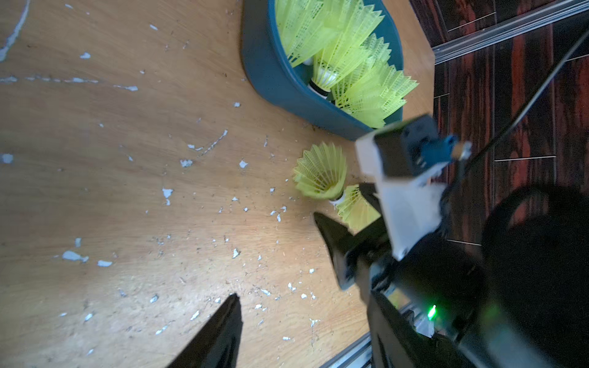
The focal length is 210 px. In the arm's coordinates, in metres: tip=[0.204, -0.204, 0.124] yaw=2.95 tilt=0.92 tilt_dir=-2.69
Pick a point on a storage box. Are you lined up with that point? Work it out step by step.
Storage box: at (274, 79)
Going straight down, the gripper lands at: (201, 251)
Gap right in the picture ≈ 0.040 m
Gap up in the picture ≈ 0.136 m
Picture right, in the arm's axes = (cos(yaw), sin(yaw)) = (cos(2.95), sin(2.95)) = (-0.982, 0.190)
Picture up, in the arm's axes = (-sin(yaw), cos(yaw)) = (-0.190, -0.982)
Move = gap right × picture right + gap up × picture up = 0.040 × (-0.982, 0.190) + 0.136 × (-0.190, -0.982) = (-0.065, -0.126) m
New position = tip + move = (0.204, -0.204) + (-0.065, -0.126) = (0.139, -0.330) m
Length of the move = √((-0.065)² + (-0.126)²) = 0.142 m
Lined up (within 0.02 m)? 0.142 ≥ 0.02, so no
